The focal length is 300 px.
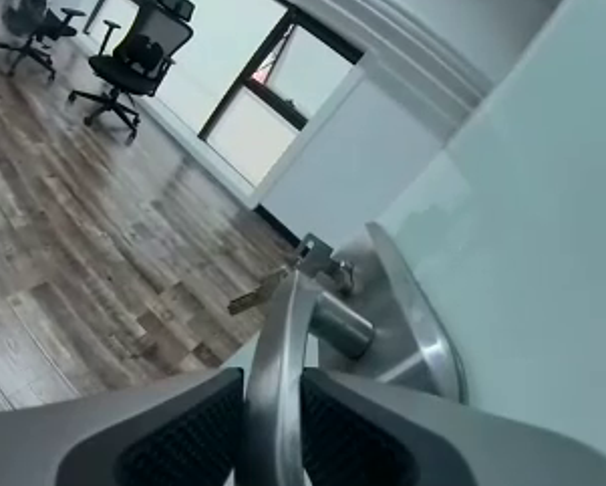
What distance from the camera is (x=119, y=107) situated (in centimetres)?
197.9

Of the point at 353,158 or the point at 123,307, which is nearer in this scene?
the point at 123,307

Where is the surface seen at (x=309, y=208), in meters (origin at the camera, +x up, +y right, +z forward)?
(0.293, 0.054, 2.593)

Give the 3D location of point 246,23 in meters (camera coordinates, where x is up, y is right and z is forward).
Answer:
(2.040, -0.491, 2.383)

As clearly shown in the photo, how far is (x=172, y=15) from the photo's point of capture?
185.7cm

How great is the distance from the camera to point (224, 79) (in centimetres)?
258.0

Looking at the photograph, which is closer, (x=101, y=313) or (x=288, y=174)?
(x=101, y=313)

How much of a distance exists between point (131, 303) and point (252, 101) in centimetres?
215.1

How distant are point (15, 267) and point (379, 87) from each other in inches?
99.49

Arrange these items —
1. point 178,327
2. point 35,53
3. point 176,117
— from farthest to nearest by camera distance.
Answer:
point 176,117, point 35,53, point 178,327

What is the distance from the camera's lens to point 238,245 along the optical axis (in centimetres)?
219.0

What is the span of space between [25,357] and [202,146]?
239.7 centimetres

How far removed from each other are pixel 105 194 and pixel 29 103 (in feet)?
3.024

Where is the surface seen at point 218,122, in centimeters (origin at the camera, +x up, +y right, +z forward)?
(117.7, -81.4, 273.8)

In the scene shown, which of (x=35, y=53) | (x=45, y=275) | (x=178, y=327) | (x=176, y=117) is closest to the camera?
(x=45, y=275)

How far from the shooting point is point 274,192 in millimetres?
2618

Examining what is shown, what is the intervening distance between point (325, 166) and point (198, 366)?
1799 mm

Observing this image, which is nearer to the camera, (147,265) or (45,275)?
(45,275)

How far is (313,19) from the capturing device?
2.269 meters

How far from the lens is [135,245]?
1459mm

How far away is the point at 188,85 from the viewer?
2653 millimetres

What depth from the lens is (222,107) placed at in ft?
8.723

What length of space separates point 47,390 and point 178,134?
247.0cm
